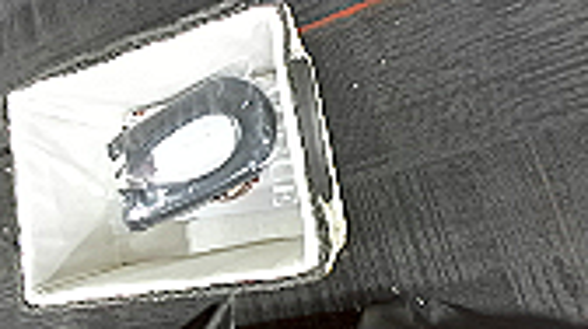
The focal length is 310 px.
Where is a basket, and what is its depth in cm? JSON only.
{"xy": [75, 148], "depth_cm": 44.7}
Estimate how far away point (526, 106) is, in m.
0.38
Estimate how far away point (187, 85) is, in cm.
44.0
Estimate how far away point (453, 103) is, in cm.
40.7
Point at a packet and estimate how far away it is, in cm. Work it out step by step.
Position in the image: (197, 145)
Edges: (172, 103), (212, 196)
Apparent size = sqrt((212 - 172)**2 + (196 - 103)**2) = 101 px
True size ~ 14.4 cm
Distance from the camera = focal length * true size / apparent size = 310 * 14.4 / 101 = 44.2 cm
